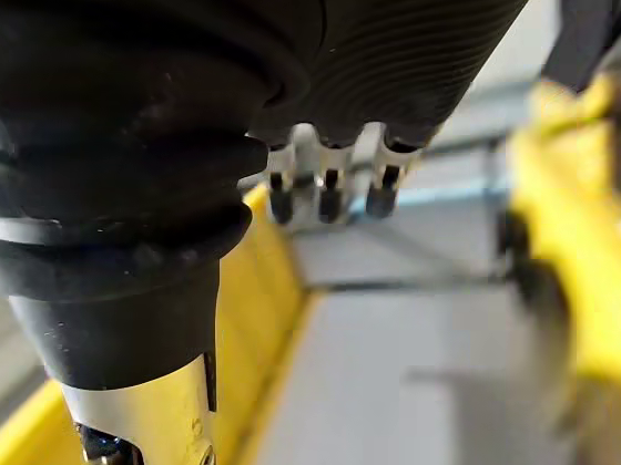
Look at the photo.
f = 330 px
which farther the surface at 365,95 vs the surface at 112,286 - The surface at 365,95.
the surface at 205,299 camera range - 7.8 centimeters.
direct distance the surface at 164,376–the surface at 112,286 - 3.4 centimeters.
